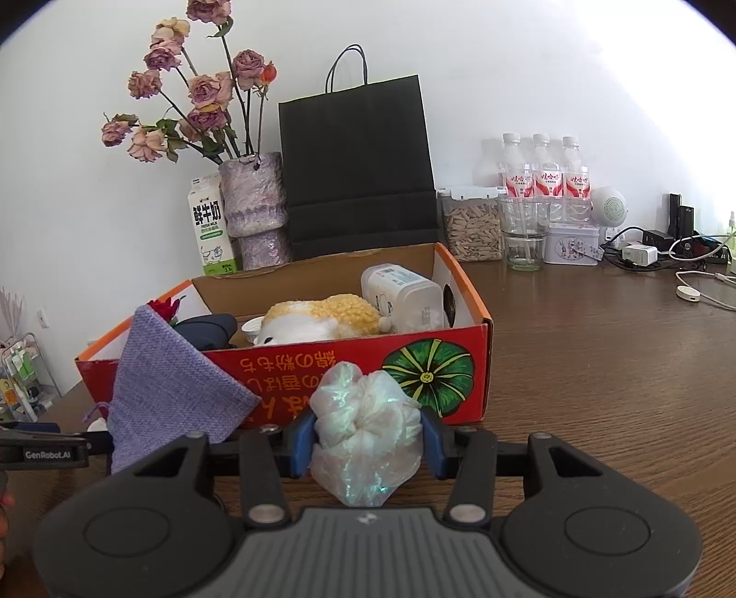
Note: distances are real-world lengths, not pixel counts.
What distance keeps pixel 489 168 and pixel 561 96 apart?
0.236 metres

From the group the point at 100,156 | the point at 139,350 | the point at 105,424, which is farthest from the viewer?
the point at 100,156

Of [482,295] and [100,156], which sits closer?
[482,295]

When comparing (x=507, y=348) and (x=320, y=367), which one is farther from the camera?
(x=507, y=348)

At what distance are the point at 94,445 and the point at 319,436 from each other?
0.675 feet

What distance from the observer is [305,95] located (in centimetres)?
55.9

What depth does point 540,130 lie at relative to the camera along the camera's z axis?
1.702 feet

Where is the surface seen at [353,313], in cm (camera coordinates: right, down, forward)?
(-1.3, -1.6, 28.3)

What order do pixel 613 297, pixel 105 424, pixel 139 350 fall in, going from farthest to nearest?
1. pixel 613 297
2. pixel 105 424
3. pixel 139 350

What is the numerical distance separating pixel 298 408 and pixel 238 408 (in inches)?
1.54

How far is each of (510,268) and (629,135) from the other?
45.3 cm

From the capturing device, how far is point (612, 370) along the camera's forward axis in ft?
0.763

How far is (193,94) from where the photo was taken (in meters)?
0.395

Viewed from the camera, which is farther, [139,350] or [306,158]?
[306,158]

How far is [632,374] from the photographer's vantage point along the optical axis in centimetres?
22.0

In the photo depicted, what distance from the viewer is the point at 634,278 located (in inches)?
16.09

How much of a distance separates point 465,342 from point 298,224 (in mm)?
470

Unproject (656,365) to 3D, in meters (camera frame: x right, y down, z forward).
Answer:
(0.254, 0.029, 0.222)

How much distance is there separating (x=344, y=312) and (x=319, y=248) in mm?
339

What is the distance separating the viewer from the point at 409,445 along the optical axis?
117mm

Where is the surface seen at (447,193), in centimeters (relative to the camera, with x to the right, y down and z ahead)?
(12.7, -22.4, 51.0)

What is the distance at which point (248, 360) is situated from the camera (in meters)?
0.195

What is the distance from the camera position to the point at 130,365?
0.628 feet
